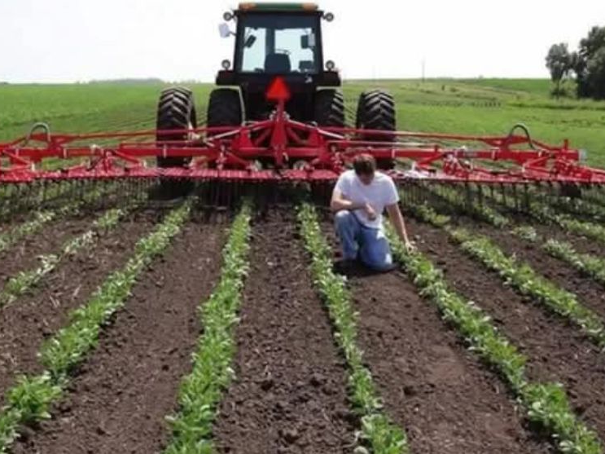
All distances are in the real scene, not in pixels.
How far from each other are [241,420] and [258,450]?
0.31 meters

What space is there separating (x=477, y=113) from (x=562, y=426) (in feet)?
145

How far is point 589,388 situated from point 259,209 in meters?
5.69

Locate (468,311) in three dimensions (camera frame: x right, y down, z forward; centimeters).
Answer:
(116, 59, 614)

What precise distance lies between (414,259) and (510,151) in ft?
12.2

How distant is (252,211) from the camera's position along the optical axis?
392 inches

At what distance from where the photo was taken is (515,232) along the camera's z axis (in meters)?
9.08

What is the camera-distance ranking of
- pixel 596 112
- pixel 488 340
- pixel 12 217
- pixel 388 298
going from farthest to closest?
pixel 596 112 > pixel 12 217 > pixel 388 298 > pixel 488 340

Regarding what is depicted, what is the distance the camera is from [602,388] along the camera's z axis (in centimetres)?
502

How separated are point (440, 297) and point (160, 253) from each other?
268 cm

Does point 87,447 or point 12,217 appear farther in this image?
point 12,217

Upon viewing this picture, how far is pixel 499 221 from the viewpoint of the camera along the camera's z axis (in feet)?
31.1

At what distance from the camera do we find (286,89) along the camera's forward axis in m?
11.5

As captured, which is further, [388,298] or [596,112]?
[596,112]

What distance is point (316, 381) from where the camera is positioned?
16.2ft

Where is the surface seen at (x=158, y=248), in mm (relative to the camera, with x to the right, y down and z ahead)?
(-1304, 191, 7895)

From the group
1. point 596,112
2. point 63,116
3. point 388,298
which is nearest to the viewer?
point 388,298

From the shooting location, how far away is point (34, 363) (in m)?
5.07

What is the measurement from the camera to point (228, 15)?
38.5 feet

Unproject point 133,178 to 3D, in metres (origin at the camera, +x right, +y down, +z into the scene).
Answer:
(-2.01, -0.57, 10.34)

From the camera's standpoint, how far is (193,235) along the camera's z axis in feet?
28.7

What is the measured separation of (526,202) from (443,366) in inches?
228
